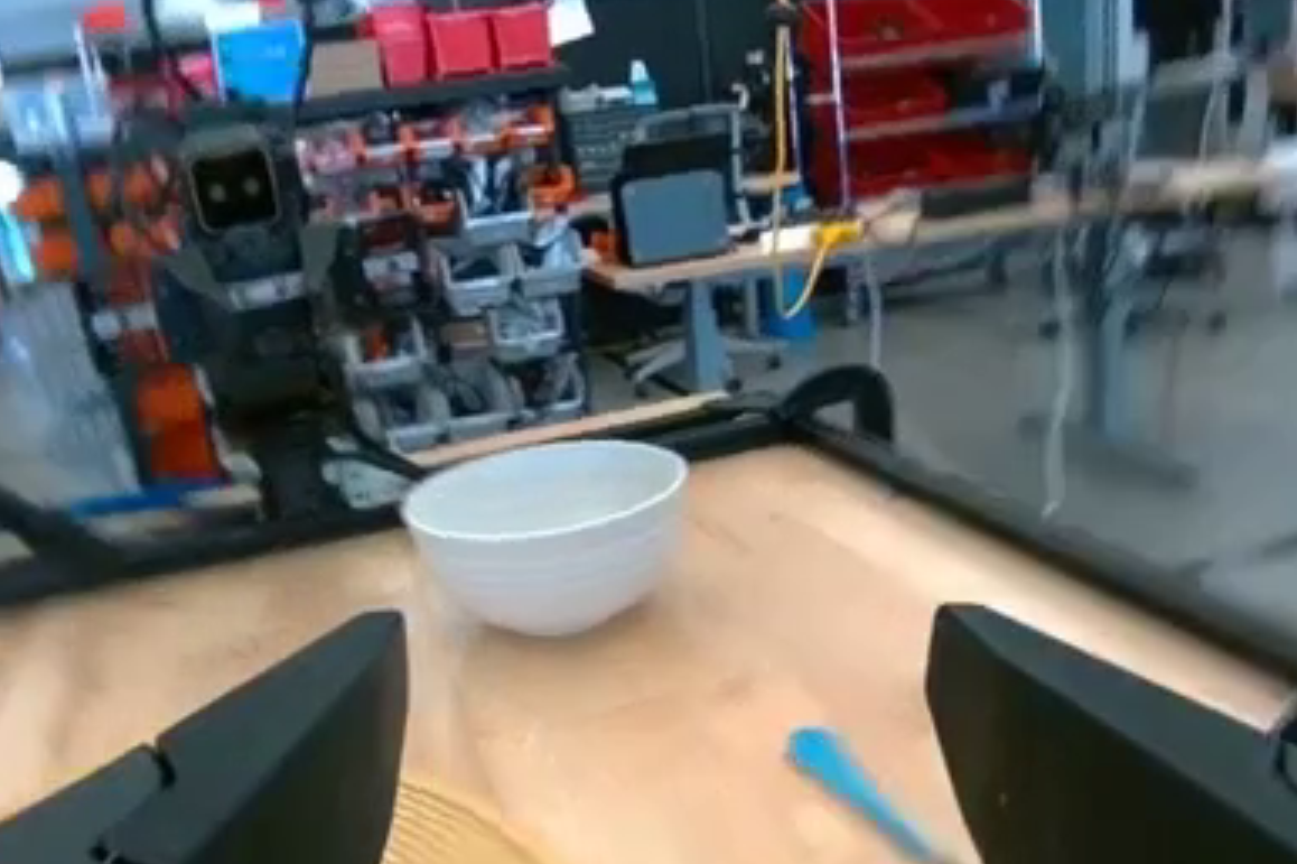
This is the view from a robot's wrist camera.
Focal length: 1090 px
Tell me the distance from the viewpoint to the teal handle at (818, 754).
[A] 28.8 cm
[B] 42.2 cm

[B]

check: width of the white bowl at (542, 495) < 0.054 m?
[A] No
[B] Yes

[A]

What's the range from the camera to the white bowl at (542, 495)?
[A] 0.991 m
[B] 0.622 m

[B]

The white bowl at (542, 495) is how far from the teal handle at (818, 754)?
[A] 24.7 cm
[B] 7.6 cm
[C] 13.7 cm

[A]

